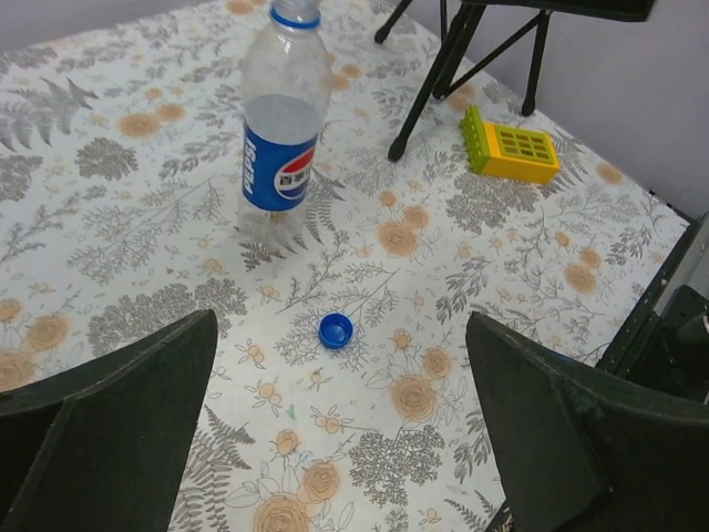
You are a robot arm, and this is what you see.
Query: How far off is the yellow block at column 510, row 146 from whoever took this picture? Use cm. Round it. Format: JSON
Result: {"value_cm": 55}
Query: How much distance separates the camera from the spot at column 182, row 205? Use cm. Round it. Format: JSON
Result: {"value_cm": 44}
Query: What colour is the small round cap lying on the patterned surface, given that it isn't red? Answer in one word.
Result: Blue
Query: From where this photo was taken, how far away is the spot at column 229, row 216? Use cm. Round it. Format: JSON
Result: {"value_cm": 44}
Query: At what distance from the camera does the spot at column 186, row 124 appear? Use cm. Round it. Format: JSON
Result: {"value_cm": 50}
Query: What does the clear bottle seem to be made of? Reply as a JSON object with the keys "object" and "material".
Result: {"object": "bottle", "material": "plastic"}
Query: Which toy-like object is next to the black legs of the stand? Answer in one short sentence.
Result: A yellow and lime-green toy block is next to the stand's black legs.
